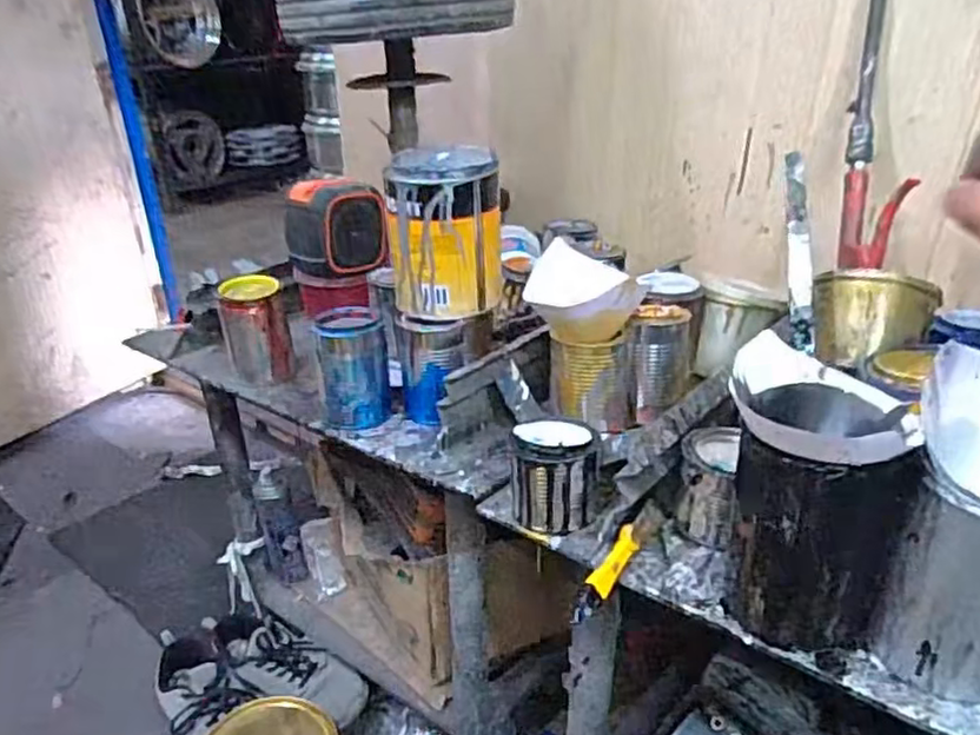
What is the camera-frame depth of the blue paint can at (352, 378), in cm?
74.5
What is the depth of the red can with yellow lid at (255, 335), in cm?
84.6
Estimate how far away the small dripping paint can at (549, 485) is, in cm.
62.1
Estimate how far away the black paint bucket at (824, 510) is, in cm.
49.8
